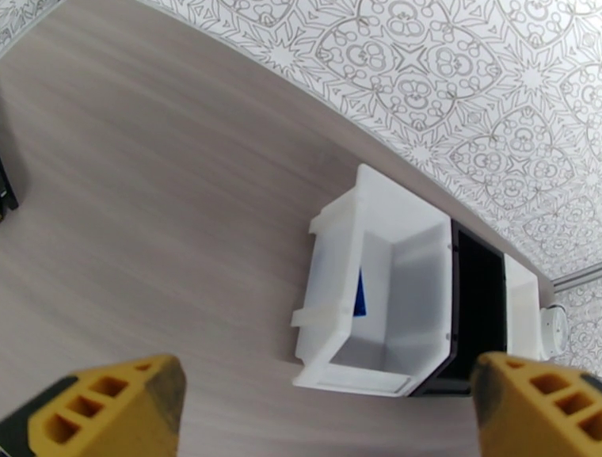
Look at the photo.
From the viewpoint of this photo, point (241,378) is 0.24 metres away.
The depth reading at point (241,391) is 0.24 metres.
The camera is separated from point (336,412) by 0.27 metres.
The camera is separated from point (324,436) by 0.25 metres.
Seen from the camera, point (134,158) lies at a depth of 0.25 metres.
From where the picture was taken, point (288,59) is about 0.38 metres away.
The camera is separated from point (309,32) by 0.34 metres.
